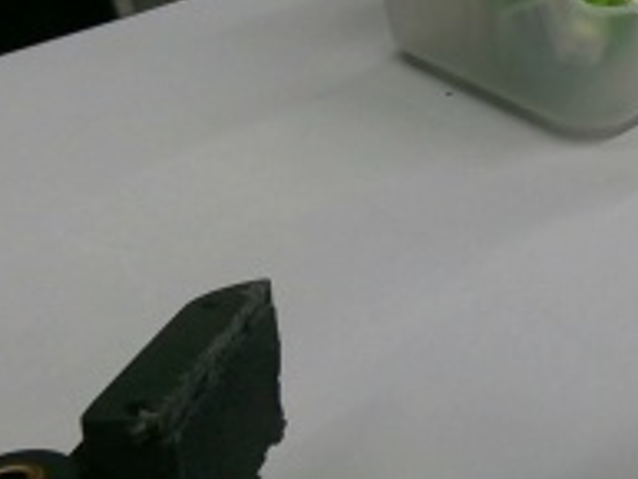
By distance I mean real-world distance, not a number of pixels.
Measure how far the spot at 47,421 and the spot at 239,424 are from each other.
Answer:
In the real scene, the spot at 47,421 and the spot at 239,424 are separated by 135mm, point to point.
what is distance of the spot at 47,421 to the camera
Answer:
The distance between the lens and the spot at 47,421 is 202mm.
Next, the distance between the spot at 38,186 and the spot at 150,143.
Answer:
Going straight from the spot at 38,186 to the spot at 150,143 covers 45mm.
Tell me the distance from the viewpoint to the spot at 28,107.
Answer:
The camera sees the spot at 28,107 at a depth of 357mm.
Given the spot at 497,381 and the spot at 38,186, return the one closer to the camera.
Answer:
Between the spot at 38,186 and the spot at 497,381, the nearer to the camera turns out to be the spot at 497,381.
